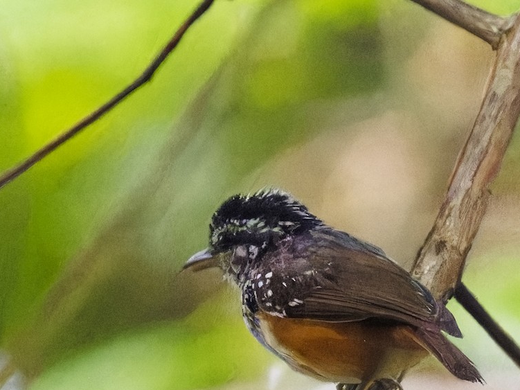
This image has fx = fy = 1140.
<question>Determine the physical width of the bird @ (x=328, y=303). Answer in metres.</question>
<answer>0.040 metres.</answer>
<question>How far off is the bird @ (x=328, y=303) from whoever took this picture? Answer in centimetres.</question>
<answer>30.7 centimetres.</answer>
